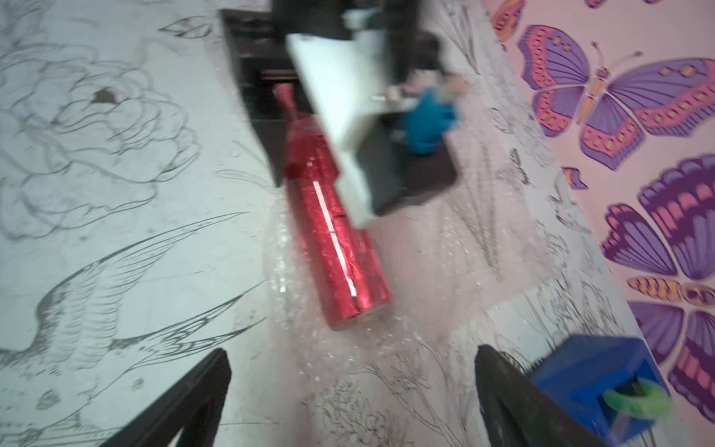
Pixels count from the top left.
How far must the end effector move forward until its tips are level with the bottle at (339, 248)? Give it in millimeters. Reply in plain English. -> Depth-wise, along the approach, the bottle at (339, 248) lies in front of the fingers by 88mm.
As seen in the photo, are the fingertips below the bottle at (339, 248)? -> Yes.
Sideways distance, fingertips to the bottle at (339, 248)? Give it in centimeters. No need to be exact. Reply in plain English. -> Relative to the jaws, the side-to-side position of the bottle at (339, 248) is 1cm to the left.
